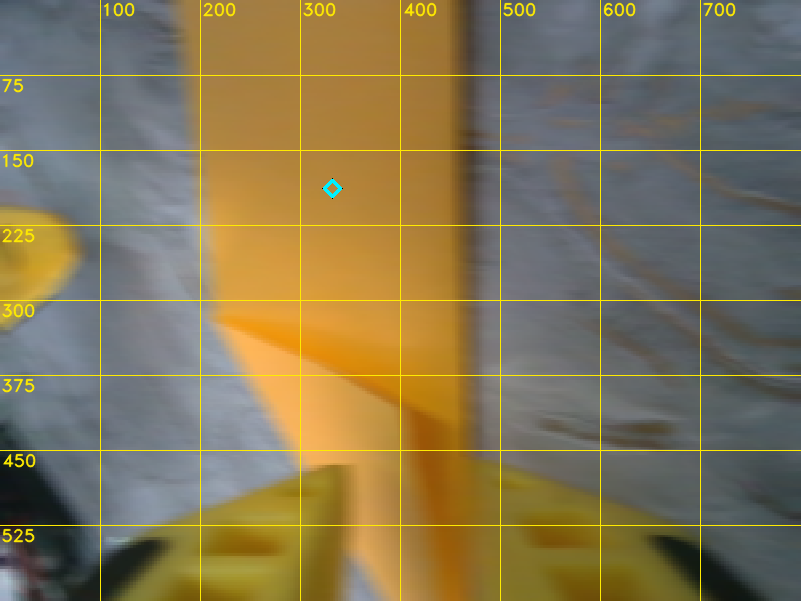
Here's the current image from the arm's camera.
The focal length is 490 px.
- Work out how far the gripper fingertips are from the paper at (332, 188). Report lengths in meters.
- approx. 0.069 meters
